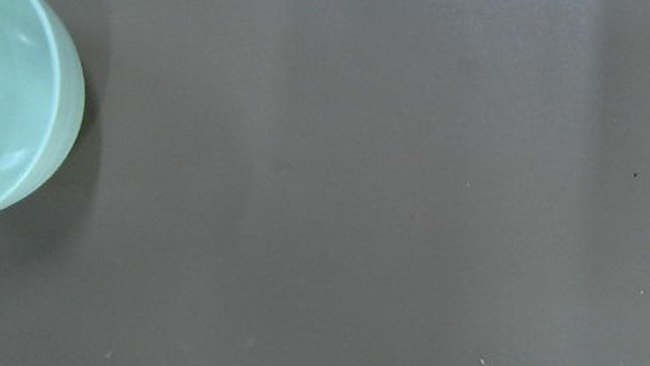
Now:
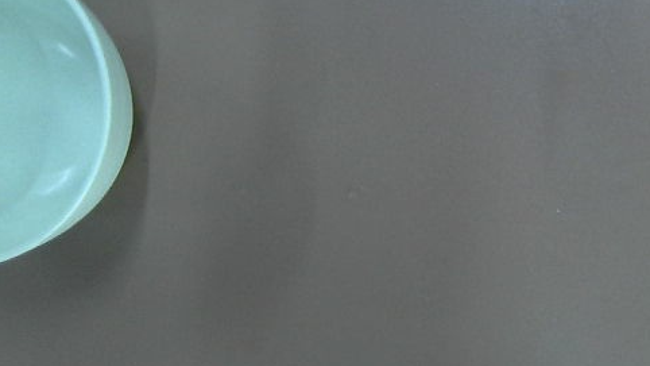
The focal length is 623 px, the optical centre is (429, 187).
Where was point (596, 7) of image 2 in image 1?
[503, 3]
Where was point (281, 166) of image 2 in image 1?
[221, 146]
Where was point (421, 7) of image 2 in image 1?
[348, 3]
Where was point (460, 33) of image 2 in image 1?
[382, 26]
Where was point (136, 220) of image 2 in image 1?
[89, 195]
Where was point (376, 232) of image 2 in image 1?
[307, 205]
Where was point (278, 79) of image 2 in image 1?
[219, 67]
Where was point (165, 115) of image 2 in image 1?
[117, 100]
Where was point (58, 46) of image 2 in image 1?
[21, 37]
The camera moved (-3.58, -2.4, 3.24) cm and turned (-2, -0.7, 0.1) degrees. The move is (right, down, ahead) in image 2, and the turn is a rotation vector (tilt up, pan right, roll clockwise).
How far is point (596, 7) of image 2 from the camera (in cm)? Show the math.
Match in image 1: (503, 3)
Lens distortion: small
With the camera's turn undone = (503, 3) rotated by (2, 0.7, -0.1) degrees = (511, -21)
Parallax in x = 511 - 596 = -85 px
Pixels from centre = 511 - 429 = 82 px
Depth = (focal length * move right - pixels from centre * move ahead) / parallax = (623 * (-3.58) - 82 * 3.24) / (-85) = (-2230.34 - 265.68) / (-85) = -2496.02 / (-85) = 29.4 cm
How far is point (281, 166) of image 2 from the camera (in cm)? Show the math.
Match in image 1: (221, 146)
Lens distortion: small
With the camera's turn undone = (221, 146) rotated by (2, 0.7, -0.1) degrees = (229, 125)
Parallax in x = 229 - 281 = -52 px
Pixels from centre = 229 - 429 = -200 px
Depth = (focal length * move right - pixels from centre * move ahead) / parallax = (623 * (-3.58) - (-200) * 3.24) / (-52) = (-2230.34 - (-648)) / (-52) = -1582.34 / (-52) = 30.4 cm
